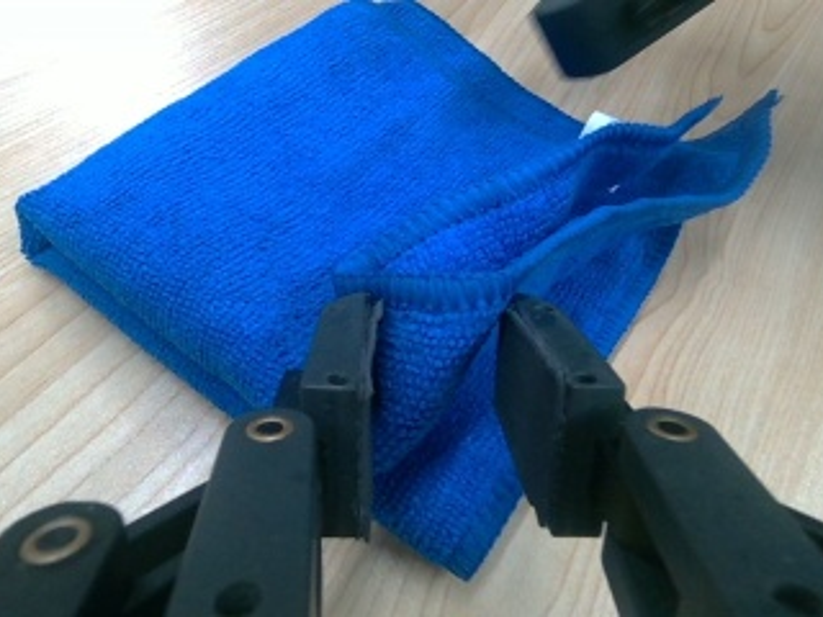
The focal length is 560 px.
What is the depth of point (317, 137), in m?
0.165
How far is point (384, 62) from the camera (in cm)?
18.6
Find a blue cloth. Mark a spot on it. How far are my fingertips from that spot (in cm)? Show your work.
Where the fingertips would meet: at (429, 340), depth: about 11.2 cm
Blue cloth: at (361, 168), depth: about 16.4 cm
Ahead = object depth - fingertip depth = 16.4 - 11.2 = 5.2 cm
Right of the fingertips: about -1.5 cm
Down from the fingertips: about -4.7 cm
Straight-line distance = sqrt(ahead^2 + right^2 + down^2) = sqrt(5.2^2 + (-1.5)^2 + (-4.7)^2) = 7.2 cm
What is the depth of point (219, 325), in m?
0.119
